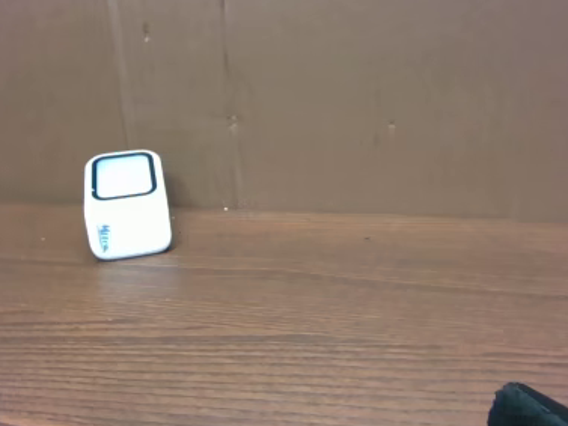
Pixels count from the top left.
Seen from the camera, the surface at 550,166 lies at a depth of 58 centimeters.
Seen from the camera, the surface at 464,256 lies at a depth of 52 centimeters.
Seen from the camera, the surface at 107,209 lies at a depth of 52 centimeters.
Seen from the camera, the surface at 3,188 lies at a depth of 72 centimeters.
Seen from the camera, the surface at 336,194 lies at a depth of 63 centimeters.
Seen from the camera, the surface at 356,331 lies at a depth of 41 centimeters.
